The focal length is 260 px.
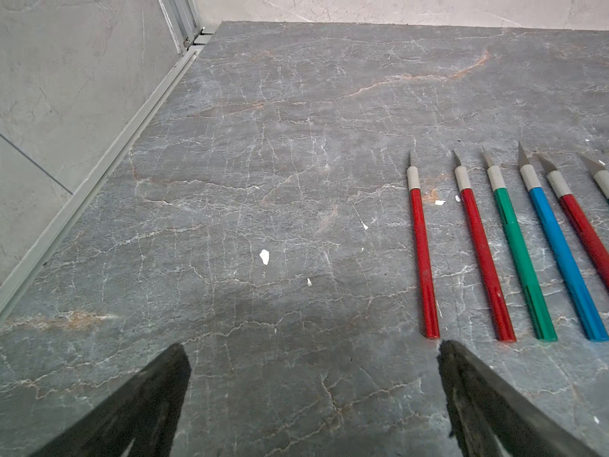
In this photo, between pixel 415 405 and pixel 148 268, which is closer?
pixel 415 405

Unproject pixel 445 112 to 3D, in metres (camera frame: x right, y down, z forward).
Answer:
(0.131, -0.101, 0.229)

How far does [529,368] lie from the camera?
12.8 centimetres

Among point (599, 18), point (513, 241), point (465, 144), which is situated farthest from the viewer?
point (599, 18)

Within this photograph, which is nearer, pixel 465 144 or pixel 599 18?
pixel 465 144

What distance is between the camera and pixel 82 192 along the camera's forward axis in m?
0.272

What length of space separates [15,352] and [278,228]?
161 mm

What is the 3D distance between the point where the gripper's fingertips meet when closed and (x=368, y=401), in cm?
5.3

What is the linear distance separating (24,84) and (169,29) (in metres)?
0.220

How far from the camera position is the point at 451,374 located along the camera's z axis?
90mm

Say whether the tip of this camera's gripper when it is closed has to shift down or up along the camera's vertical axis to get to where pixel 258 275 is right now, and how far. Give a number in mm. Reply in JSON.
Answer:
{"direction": "up", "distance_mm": 19}

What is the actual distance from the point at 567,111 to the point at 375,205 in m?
0.209

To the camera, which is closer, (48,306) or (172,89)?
(48,306)

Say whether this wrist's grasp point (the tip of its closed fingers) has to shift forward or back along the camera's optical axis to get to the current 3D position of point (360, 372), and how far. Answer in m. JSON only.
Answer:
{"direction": "forward", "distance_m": 0.037}

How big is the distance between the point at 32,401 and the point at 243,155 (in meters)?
0.184

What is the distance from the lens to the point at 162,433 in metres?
0.086

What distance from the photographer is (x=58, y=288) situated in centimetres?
17.0

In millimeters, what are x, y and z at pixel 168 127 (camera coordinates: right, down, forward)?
(-128, -90, 244)

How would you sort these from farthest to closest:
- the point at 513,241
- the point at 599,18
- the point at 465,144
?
the point at 599,18 > the point at 465,144 > the point at 513,241

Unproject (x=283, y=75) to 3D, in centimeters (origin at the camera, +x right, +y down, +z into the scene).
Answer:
(-2.2, -15.7, 27.7)

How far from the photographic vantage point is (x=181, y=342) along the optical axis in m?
0.148

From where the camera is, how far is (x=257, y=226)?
183 millimetres

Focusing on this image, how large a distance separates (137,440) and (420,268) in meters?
0.146

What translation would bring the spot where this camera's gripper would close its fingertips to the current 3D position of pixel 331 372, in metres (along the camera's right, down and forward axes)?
(0.010, 0.023, 0.038)

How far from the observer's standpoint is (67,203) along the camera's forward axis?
0.871ft

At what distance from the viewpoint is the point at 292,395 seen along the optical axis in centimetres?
13.2

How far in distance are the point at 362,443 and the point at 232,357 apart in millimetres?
75
